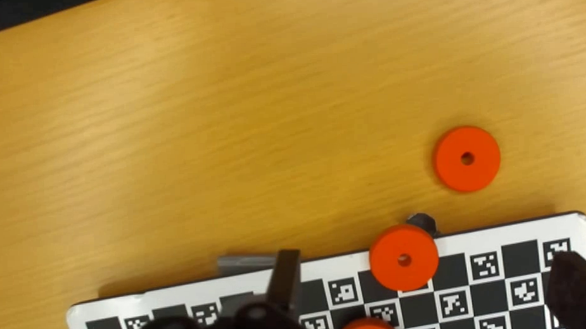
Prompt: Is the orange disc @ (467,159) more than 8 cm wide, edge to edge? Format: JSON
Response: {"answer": false}

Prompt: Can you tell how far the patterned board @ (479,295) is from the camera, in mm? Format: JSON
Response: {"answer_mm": 263}

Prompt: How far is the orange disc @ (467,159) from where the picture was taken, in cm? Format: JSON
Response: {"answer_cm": 26.6}

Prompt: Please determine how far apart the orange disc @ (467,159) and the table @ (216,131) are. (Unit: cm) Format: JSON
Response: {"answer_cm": 14.5}

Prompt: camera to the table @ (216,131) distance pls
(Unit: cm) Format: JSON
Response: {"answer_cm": 26.9}

